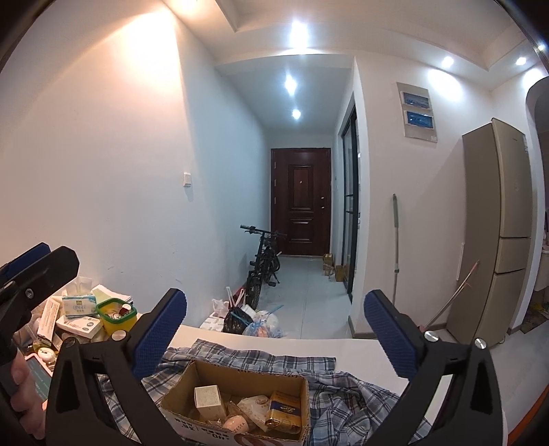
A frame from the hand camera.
the spot at pixel <329, 146> z distance from camera (cm): 386
the spot at pixel <145, 157> z distance from camera (cm): 92
the spot at pixel <248, 290> z distance from camera (cm): 203
the spot at pixel <164, 378> z distance from camera (cm): 33
the spot at pixel <239, 155> z distance from camera (cm): 237
